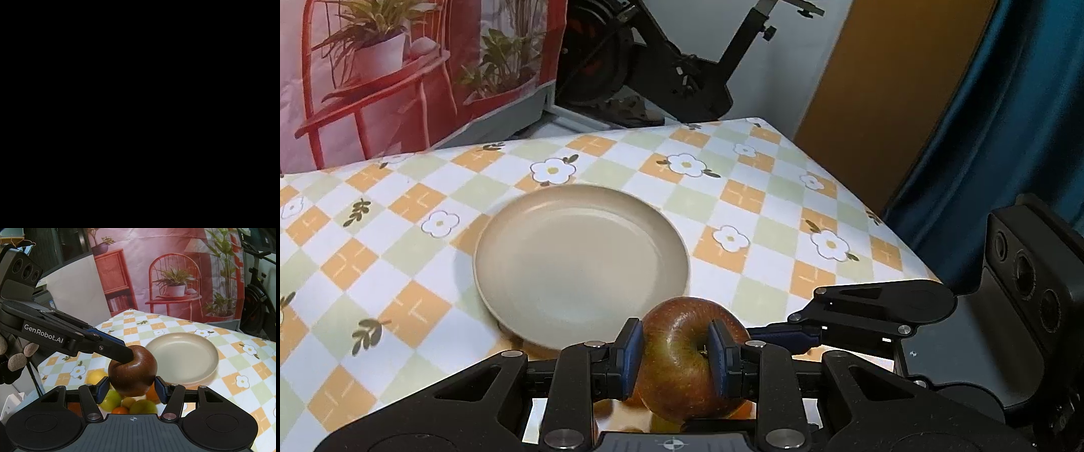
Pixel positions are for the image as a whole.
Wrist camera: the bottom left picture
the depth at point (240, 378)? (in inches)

8.3 in

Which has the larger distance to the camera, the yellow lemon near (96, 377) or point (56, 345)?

The yellow lemon near (96, 377)

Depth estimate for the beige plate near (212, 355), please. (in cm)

27.7 cm

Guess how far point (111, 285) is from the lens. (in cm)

82.2 cm

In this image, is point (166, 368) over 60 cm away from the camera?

No

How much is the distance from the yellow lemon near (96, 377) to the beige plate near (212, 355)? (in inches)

11.0 in

